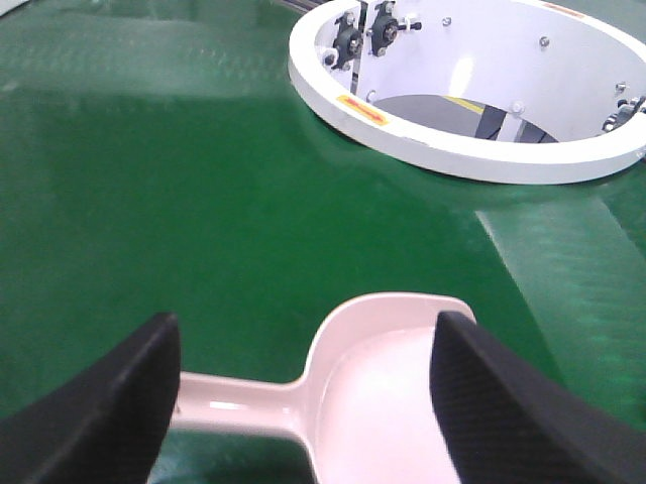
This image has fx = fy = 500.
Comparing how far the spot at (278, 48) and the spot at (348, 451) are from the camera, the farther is the spot at (278, 48).
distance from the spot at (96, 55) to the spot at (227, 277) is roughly 19.8 inches
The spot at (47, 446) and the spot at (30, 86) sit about 29.1 inches from each other.
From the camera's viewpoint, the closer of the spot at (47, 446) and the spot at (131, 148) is the spot at (47, 446).
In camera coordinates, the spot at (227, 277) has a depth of 18.3 inches.
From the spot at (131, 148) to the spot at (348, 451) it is 16.8 inches.
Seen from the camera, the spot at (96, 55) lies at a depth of 30.4 inches.
